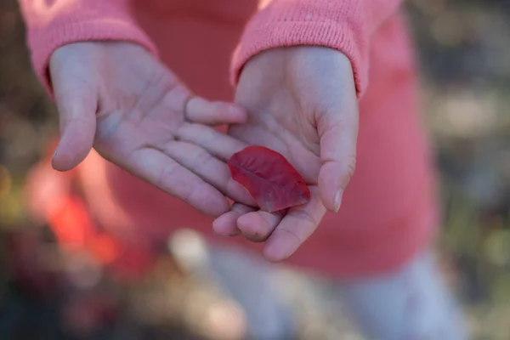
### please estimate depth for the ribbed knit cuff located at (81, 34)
approx. 50.0 centimeters

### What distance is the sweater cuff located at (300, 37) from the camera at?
approx. 47.2 centimeters

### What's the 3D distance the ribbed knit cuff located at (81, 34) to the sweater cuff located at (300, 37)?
approx. 13.3 centimeters

